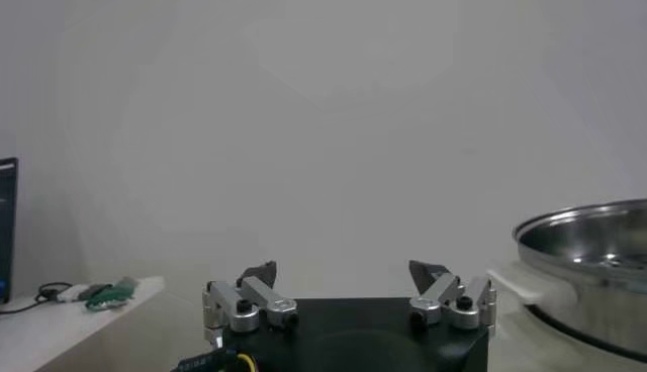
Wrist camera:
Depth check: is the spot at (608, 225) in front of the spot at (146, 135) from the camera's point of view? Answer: Yes
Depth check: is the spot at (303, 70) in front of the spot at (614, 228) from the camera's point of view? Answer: No
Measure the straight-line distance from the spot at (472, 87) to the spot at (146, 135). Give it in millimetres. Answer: 644 mm
